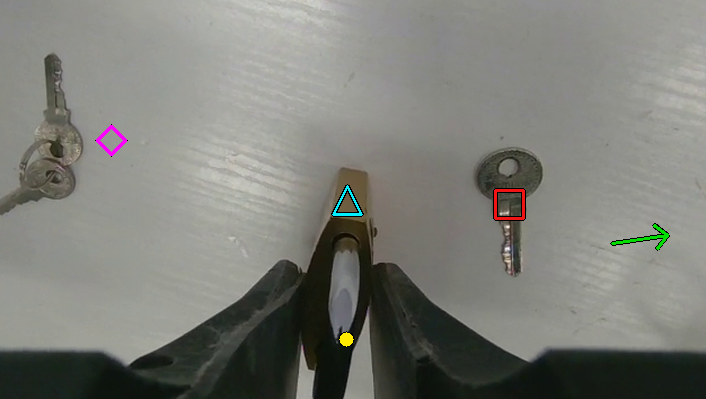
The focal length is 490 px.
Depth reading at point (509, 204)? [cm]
15.5 cm
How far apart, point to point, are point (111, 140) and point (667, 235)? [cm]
18.1 cm
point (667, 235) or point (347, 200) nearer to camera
point (347, 200)
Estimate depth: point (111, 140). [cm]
15.5 cm
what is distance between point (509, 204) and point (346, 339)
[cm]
8.1 cm
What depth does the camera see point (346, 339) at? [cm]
9.8 cm
